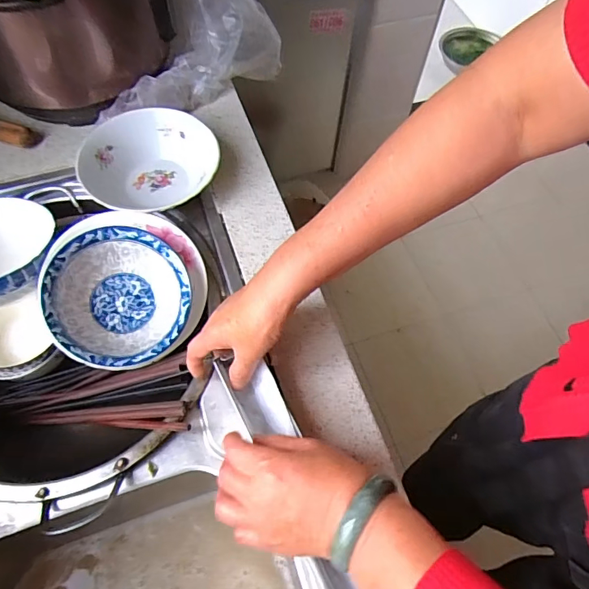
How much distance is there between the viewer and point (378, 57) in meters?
1.184

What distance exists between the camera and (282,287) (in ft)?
1.157

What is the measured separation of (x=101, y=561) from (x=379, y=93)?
1269mm

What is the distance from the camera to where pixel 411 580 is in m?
0.256

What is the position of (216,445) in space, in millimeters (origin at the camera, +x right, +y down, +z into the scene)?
(-79, 153, 451)

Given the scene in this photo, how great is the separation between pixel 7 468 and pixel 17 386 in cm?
9.7

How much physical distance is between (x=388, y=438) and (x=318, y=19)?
3.343 ft

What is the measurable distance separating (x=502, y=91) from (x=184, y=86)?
47.2cm

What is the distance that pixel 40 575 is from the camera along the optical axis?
0.527 metres

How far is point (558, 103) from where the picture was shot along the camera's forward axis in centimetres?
26.4

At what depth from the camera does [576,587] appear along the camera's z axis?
1.157 feet

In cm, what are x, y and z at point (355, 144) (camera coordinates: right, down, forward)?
(19.4, -47.8, 142.2)

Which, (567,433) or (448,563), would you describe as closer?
(448,563)

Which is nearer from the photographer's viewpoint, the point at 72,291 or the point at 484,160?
the point at 484,160

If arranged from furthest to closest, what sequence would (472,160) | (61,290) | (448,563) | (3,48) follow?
(3,48) > (61,290) > (472,160) > (448,563)

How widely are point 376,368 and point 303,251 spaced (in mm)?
947

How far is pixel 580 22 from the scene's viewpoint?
23.3cm

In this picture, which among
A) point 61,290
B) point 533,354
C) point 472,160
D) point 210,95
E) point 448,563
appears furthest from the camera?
point 533,354

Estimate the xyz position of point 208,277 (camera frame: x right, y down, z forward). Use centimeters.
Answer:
(-10.2, -2.0, 52.6)

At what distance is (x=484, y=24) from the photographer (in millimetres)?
2318

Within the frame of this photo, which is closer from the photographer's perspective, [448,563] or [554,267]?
[448,563]

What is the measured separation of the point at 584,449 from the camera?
12.38 inches

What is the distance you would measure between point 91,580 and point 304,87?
1.125 meters
